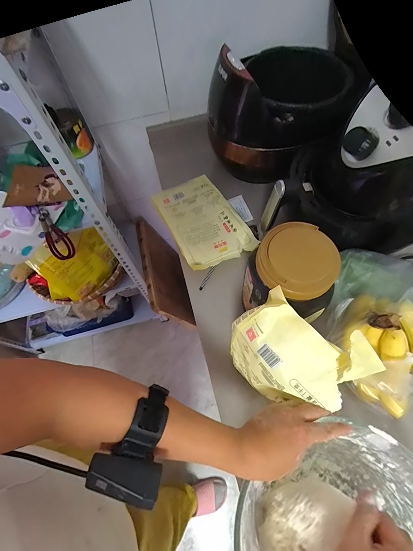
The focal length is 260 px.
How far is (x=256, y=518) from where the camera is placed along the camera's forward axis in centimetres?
37.3

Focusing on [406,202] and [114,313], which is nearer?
[406,202]

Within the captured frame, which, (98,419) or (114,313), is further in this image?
(114,313)

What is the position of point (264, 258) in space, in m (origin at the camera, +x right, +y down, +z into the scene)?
(0.082, -0.024, 0.361)

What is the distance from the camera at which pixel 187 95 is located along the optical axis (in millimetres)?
744

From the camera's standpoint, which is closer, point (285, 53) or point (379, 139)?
point (379, 139)

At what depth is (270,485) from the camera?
1.324ft

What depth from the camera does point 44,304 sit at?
2.977 ft

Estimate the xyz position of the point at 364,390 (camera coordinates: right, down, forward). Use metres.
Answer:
(0.258, 0.189, 0.420)

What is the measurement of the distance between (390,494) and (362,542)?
15.6 cm

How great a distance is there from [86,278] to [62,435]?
67.8cm

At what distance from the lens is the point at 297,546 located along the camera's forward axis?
0.319 metres

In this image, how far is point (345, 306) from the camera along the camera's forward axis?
1.431 ft

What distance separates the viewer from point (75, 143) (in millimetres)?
674

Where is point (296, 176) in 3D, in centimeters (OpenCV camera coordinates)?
(18.1, -19.9, 51.7)

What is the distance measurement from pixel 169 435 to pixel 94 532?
0.535 ft

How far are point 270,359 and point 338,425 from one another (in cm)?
12.7

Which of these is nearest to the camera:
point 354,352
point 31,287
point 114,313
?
point 354,352

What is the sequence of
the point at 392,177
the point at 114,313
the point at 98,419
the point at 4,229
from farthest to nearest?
the point at 114,313 > the point at 4,229 > the point at 392,177 > the point at 98,419

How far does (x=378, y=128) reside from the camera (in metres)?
0.410

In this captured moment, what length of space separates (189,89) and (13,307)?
90.7cm

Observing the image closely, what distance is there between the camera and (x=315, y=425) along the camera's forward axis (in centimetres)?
32.7

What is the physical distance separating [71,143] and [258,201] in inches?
20.17
